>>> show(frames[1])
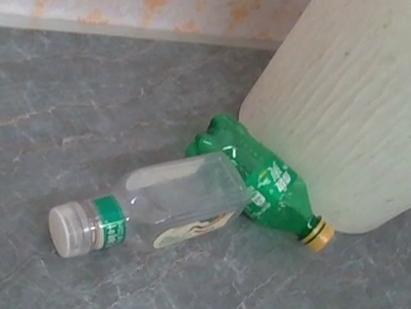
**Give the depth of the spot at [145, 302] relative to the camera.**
Close to 38.7 centimetres.

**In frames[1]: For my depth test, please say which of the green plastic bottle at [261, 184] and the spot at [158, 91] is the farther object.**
The spot at [158, 91] is farther.

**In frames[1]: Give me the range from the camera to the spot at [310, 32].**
48.8 centimetres.

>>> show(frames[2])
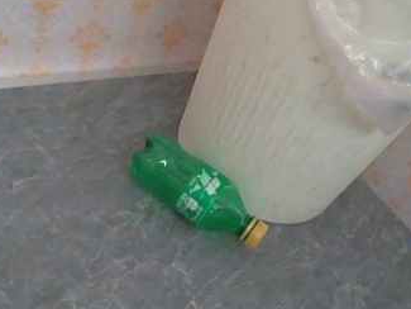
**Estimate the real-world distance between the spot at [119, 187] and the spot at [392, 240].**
Roughly 36.3 centimetres.

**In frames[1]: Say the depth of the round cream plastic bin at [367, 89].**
The camera is 44.0 centimetres from the round cream plastic bin at [367, 89].

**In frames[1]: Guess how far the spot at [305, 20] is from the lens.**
Looks like 50.8 centimetres.

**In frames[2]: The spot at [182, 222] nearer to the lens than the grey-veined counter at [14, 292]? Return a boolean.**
false

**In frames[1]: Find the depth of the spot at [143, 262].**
About 40.9 centimetres.

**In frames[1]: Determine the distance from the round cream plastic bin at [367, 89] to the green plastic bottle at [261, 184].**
roughly 12.2 centimetres

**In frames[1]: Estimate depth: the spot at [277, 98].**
Maybe 52.4 centimetres.

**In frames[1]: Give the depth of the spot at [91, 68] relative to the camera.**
Estimated at 52.7 centimetres.

